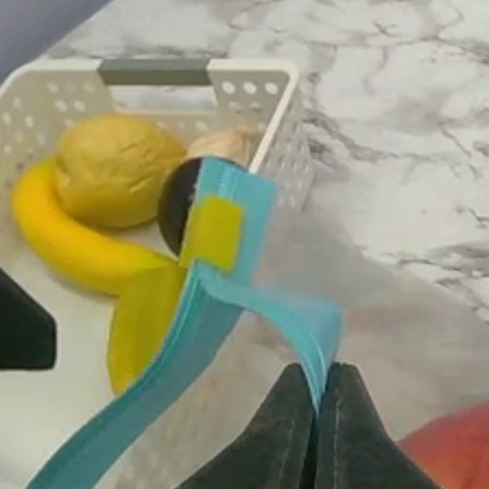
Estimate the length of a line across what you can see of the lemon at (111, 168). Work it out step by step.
True size ≈ 7.4 cm
Edges: (85, 224), (136, 118)
Size in pixels = √((136 - 85)² + (224 - 118)²) = 118 px
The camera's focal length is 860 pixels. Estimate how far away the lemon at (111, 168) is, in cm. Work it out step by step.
Depth = focal length · true size / size in pixels = 860 · 7.4 / 118 = 53.9 cm
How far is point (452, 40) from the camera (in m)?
0.638
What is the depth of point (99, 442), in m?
0.162
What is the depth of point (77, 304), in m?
0.535
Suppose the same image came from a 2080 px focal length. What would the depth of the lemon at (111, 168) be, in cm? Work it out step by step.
Depth = focal length · true size / size in pixels = 2080 · 7.4 / 118 = 130.4 cm
